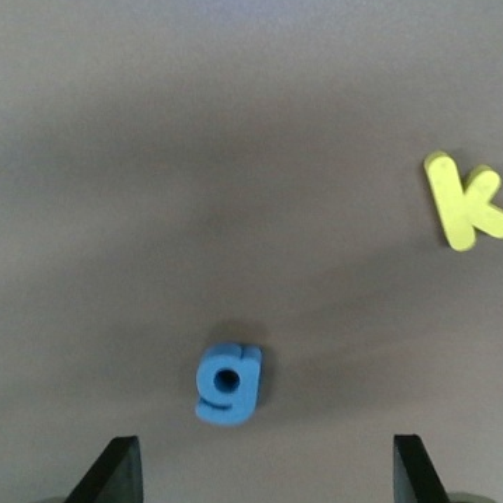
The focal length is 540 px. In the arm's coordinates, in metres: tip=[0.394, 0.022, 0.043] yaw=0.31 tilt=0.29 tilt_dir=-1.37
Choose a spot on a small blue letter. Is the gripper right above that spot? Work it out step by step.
Small blue letter: pixel (230, 371)
Spot straight below the gripper: (277, 361)
Offset right in the picture ≈ -0.018 m
Offset up in the picture ≈ -0.005 m
Picture right, in the arm's axes = (cos(yaw), sin(yaw)) = (cos(0.31), sin(0.31)) = (0.952, 0.305)
Picture up, in the arm's axes = (-sin(yaw), cos(yaw)) = (-0.305, 0.952)
Move = offset right × picture right + offset up × picture up = -0.018 × (0.952, 0.305) + (-0.005) × (-0.305, 0.952) = (-0.016, -0.010) m
Target = tip + move = (0.394, 0.022) + (-0.016, -0.010) = (0.378, 0.012) m
Distance to move = √((-0.016)² + (-0.010)²) = 0.019 m
Lined up (within 0.02 m)? 0.019 < 0.02, so yes
